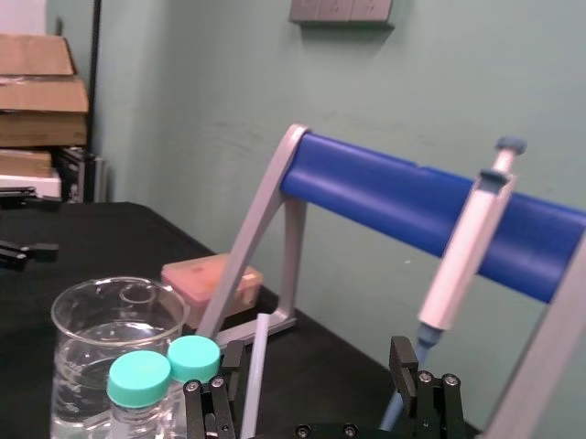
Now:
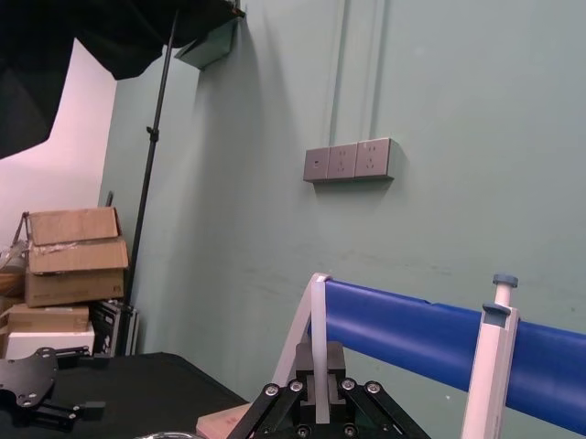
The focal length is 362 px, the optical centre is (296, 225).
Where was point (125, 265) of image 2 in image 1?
[85, 110]
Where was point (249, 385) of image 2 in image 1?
[219, 238]
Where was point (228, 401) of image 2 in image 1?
[196, 252]
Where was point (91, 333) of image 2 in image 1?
[56, 180]
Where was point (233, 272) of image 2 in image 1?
[204, 125]
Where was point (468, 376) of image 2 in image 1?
[444, 242]
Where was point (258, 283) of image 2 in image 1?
[231, 140]
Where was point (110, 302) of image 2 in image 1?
[73, 149]
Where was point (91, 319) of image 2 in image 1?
[55, 166]
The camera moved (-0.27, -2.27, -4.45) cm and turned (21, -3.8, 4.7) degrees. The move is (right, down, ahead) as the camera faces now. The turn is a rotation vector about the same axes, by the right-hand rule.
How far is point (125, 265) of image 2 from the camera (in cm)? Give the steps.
Match in image 1: (85, 110)
Lens distortion: small
Without the rotation = (85, 110) rotated by (-21, 3.8, -4.7) degrees = (120, 263)
Disparity in x = 120 - 125 = -5 px, too small to triangulate
Depth by eye ≈ 176.0 cm
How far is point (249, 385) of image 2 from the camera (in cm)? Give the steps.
Match in image 1: (219, 238)
Lens distortion: small
Without the rotation = (219, 238) rotated by (-21, 3.8, -4.7) degrees = (246, 384)
Disparity in x = 246 - 249 = -3 px, too small to triangulate
Depth by eye ≈ 110.8 cm
